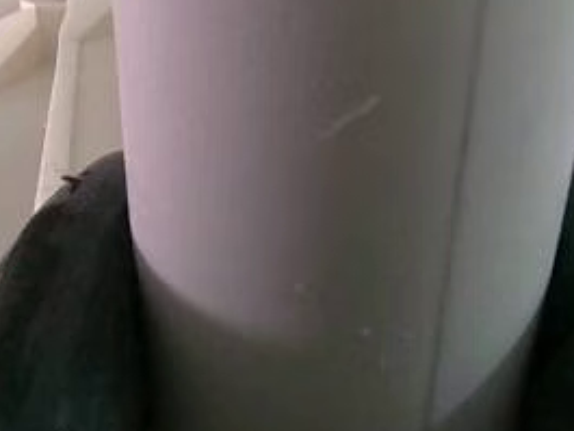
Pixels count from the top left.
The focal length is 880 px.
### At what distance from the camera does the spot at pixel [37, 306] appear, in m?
0.065

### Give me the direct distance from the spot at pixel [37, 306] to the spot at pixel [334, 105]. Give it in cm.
2.7

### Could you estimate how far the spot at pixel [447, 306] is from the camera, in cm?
6.4

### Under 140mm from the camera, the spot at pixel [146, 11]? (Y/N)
Y

